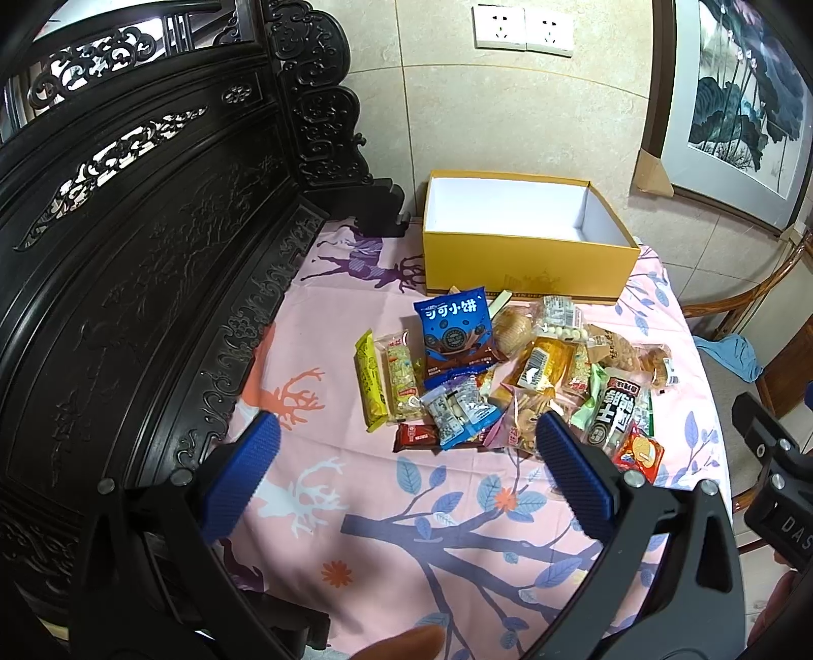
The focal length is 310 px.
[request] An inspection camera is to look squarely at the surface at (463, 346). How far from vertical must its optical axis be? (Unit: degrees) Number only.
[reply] 16
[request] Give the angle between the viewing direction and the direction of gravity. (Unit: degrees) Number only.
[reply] 39
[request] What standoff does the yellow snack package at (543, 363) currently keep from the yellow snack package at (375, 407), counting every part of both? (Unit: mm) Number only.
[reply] 148
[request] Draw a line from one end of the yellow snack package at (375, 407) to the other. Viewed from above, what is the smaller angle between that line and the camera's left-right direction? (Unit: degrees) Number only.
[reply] 77
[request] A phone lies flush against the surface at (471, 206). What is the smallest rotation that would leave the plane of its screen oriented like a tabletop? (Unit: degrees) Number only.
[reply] 90
